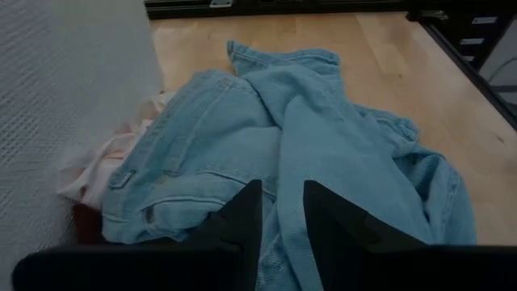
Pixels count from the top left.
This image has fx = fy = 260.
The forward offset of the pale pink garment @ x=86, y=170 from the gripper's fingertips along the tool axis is 91 mm.
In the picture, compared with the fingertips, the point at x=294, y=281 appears lower.
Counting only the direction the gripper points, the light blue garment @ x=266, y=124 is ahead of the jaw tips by 144 mm.
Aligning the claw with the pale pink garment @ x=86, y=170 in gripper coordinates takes 148 mm to the left and 31 mm down.
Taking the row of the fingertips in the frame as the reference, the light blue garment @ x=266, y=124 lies above it.
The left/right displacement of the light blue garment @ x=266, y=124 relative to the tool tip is 4 mm to the left.
